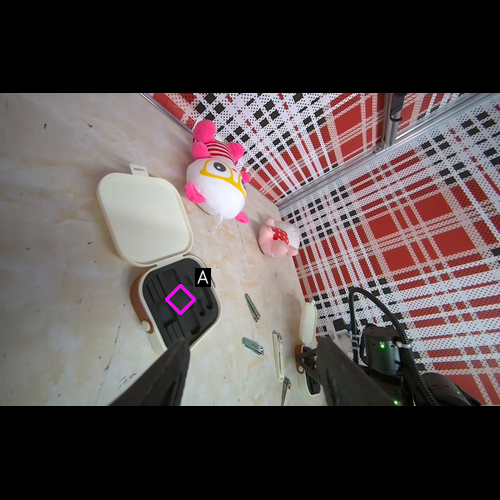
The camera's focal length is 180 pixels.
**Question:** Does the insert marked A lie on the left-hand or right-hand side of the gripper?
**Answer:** left

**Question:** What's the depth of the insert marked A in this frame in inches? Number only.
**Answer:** 9.0

